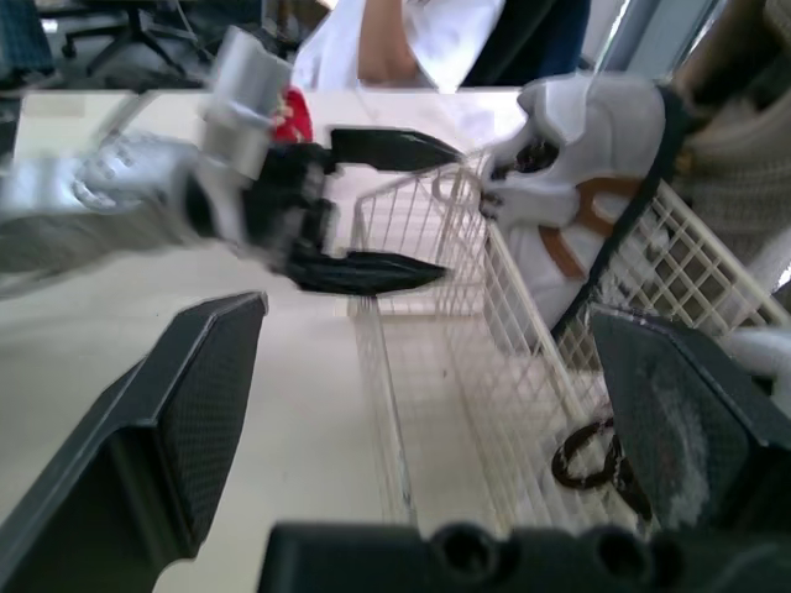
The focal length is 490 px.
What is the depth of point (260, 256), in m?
0.257
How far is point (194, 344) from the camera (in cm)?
7.1
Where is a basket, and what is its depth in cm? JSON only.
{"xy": [476, 407], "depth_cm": 31.8}
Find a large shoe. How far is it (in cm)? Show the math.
Location: (575, 178)
Edges: (504, 142), (630, 223)
Apparent size = √((630 - 504)² + (223 - 142)²) = 150 px
Real size ≈ 7.4 cm
Depth = focal length · real size / apparent size = 490 · 7.4 / 150 = 24.2 cm
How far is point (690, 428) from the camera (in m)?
0.069
